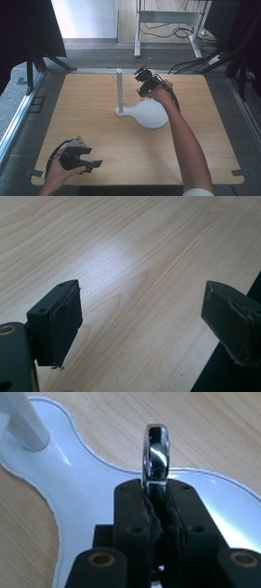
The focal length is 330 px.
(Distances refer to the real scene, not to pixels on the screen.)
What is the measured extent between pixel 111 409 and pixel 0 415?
108mm

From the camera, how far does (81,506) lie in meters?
0.222

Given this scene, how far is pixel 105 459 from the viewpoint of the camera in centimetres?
23.9

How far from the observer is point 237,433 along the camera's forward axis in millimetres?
245

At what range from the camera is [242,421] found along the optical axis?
9.70 inches

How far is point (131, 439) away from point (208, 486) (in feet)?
0.213

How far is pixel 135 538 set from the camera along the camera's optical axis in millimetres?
79

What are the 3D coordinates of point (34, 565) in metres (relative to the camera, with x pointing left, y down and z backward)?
(0.067, 0.052, -0.227)

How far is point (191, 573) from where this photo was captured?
78 mm

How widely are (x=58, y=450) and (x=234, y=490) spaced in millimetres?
124

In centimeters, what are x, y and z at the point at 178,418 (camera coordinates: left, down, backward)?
(-3.5, -5.3, -24.5)

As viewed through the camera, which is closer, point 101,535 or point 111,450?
point 101,535

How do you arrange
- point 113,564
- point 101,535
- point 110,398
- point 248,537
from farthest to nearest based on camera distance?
point 110,398 > point 248,537 > point 101,535 > point 113,564

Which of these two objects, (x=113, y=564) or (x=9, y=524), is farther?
(x=9, y=524)

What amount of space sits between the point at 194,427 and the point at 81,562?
193 millimetres

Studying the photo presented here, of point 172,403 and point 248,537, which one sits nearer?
point 248,537

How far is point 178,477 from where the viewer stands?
22.9 cm

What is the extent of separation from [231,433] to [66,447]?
0.121 metres

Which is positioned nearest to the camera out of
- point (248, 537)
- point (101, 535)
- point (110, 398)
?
point (101, 535)

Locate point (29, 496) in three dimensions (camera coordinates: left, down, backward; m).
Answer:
(0.072, 0.004, -0.233)

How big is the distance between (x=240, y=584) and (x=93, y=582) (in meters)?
0.028

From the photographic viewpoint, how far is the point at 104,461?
224mm

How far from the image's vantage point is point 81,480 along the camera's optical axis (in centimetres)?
22.5
